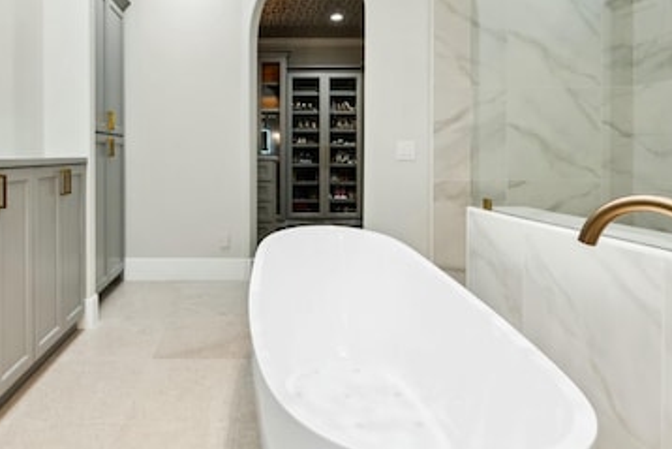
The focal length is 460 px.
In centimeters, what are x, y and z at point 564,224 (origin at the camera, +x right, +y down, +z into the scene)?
(72, -2, 173)

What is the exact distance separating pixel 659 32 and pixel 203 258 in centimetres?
288

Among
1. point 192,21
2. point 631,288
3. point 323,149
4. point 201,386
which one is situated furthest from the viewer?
point 323,149

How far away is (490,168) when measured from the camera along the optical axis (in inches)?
89.5

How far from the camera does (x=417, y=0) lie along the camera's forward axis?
2607mm

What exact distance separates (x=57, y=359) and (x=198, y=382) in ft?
2.36

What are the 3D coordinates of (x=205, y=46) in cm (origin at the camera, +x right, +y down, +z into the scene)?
(-99, -136, 324)

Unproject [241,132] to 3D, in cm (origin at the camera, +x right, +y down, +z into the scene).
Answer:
(-74, -71, 339)

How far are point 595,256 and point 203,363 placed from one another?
5.18 feet

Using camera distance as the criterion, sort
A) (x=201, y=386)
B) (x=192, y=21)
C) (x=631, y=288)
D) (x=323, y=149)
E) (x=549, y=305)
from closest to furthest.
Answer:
(x=631, y=288) < (x=549, y=305) < (x=201, y=386) < (x=192, y=21) < (x=323, y=149)

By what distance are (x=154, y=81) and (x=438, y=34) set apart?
79.9 inches

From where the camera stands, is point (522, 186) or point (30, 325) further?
point (522, 186)

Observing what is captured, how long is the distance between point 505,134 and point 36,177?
2.04m

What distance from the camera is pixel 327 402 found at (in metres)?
1.69

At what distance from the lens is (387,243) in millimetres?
2222

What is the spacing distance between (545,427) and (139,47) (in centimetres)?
328

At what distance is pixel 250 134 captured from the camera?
3.41 m

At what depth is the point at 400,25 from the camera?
2.68 meters

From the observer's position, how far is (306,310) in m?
2.10

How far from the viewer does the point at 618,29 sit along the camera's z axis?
180 cm

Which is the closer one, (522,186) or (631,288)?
(631,288)

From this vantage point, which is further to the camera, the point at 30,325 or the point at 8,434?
the point at 30,325

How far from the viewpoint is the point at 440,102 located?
2.54 meters
